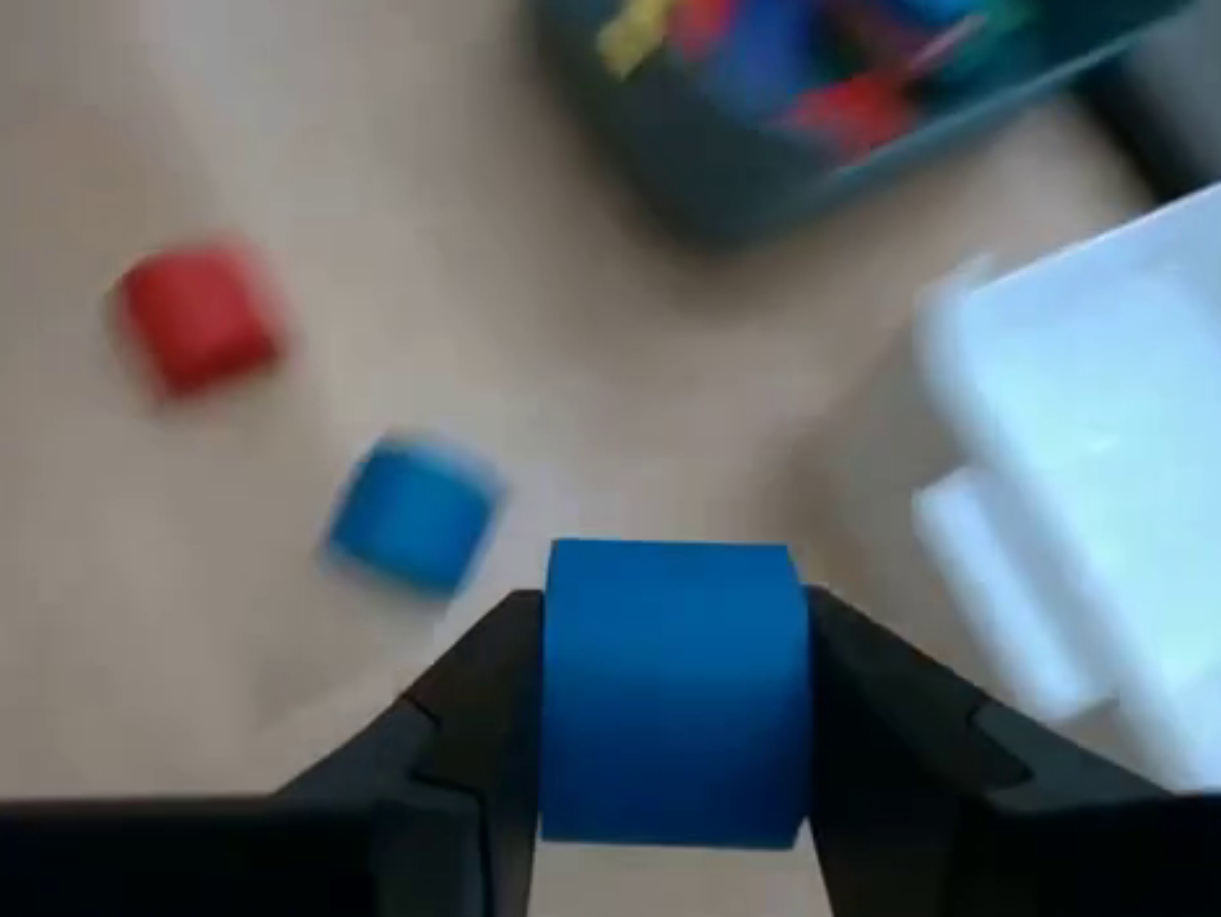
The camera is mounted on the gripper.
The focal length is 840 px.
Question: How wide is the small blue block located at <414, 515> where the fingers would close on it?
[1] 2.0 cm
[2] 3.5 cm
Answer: 2

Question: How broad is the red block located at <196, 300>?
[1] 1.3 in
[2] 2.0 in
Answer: 1

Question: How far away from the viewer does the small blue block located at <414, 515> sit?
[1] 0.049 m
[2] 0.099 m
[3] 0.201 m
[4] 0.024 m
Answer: 3

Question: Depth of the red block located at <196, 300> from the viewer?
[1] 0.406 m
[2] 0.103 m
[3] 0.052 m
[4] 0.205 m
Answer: 4

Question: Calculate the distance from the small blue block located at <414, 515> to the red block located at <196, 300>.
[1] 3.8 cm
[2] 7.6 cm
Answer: 2

